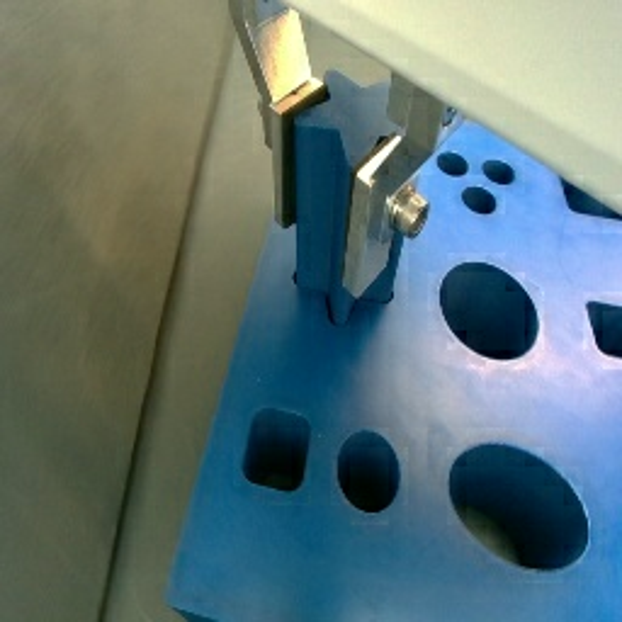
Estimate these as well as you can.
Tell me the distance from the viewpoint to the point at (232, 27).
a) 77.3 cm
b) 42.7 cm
b
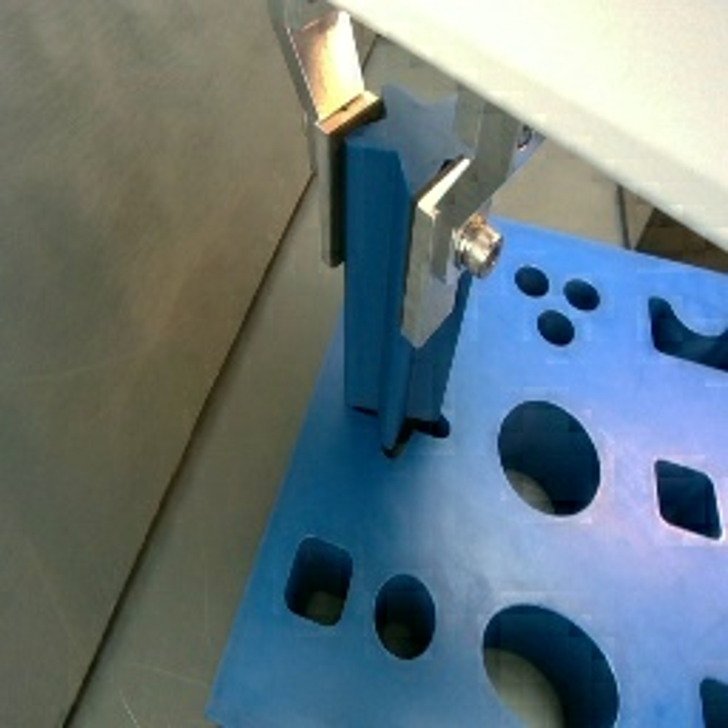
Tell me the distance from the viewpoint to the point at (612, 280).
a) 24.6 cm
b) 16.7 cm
a
